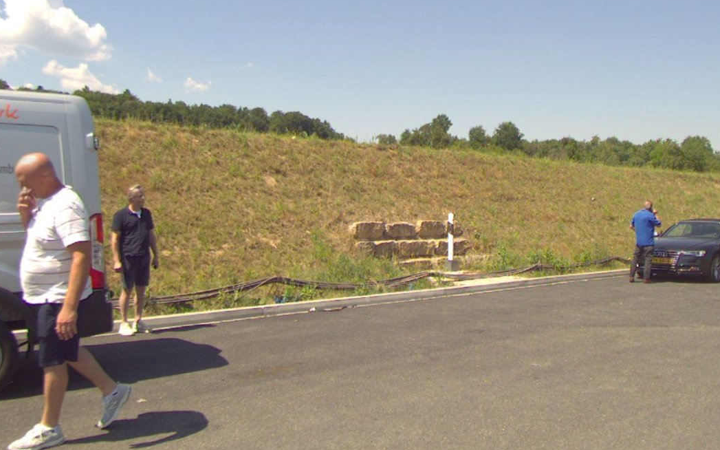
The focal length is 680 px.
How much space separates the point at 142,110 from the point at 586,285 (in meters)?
10.2

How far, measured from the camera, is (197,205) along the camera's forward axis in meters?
13.4

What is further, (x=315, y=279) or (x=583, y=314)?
(x=315, y=279)

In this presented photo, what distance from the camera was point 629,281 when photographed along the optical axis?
14691 mm

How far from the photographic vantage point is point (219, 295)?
10.3m

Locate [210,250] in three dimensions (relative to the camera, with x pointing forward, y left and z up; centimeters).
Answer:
(1240, 270, -43)

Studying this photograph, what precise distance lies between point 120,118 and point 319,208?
15.6ft

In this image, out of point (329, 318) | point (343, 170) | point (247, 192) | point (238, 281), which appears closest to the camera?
point (329, 318)

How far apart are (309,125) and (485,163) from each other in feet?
21.5

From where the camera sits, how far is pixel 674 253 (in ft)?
50.4

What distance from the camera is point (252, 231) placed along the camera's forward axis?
13432 millimetres

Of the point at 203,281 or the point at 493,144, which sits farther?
the point at 493,144

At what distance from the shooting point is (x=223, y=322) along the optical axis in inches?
367

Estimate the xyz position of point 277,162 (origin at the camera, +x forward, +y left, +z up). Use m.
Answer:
(16.13, 1.95, 1.44)

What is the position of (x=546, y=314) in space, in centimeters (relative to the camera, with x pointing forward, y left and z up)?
(1017, -277, -127)

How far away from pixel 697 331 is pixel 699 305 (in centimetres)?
295

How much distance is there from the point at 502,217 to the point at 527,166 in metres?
4.72

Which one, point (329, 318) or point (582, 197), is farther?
point (582, 197)

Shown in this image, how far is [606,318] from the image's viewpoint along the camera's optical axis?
9714 mm

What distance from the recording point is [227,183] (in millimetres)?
14537

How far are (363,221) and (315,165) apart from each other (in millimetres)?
2348

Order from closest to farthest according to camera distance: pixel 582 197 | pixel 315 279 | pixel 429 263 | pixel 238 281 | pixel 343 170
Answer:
pixel 238 281
pixel 315 279
pixel 429 263
pixel 343 170
pixel 582 197

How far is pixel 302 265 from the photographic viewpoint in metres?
13.2
